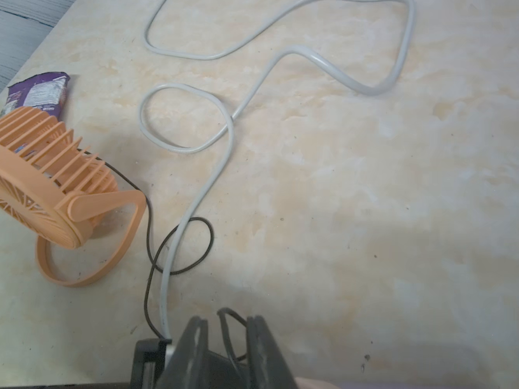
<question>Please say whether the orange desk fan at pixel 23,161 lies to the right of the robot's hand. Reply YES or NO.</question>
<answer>NO</answer>
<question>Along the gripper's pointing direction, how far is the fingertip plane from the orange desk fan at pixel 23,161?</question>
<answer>roughly 0.111m</answer>
